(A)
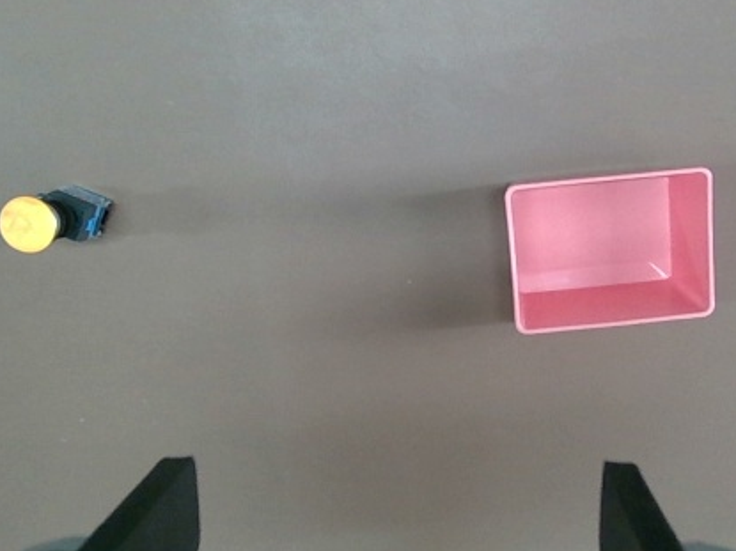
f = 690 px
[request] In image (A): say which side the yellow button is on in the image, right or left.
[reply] left
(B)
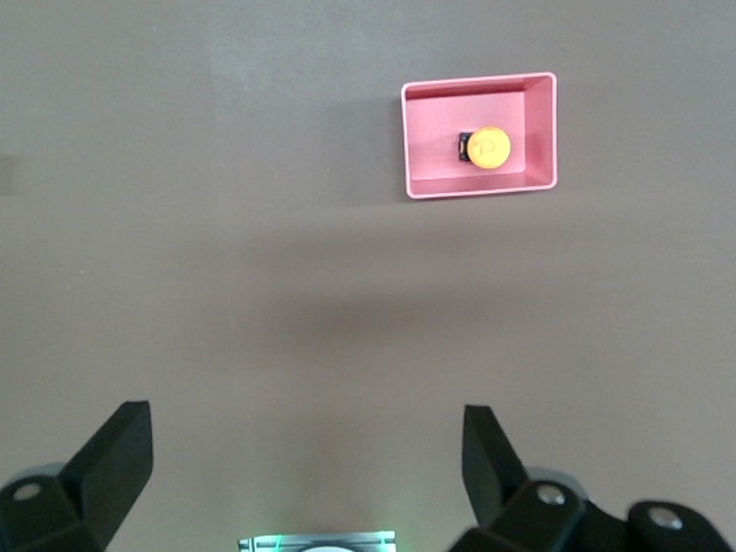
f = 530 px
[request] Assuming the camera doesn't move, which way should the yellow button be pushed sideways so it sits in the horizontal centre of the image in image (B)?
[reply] left
